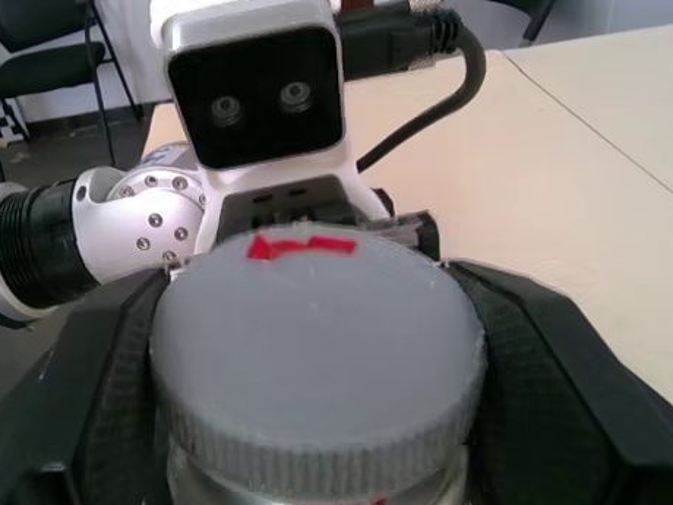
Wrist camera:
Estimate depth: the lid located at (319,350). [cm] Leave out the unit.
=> 7.6
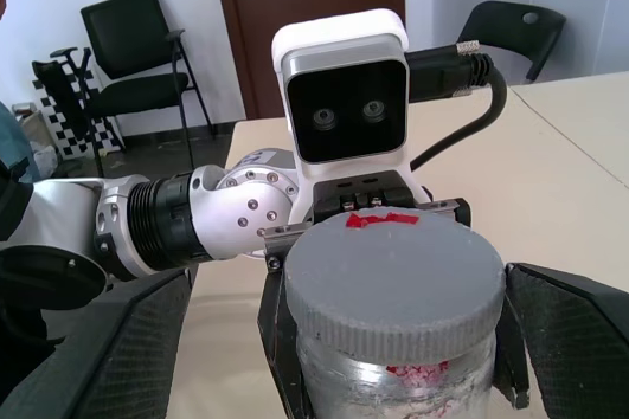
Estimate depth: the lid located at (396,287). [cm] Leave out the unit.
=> 8.9
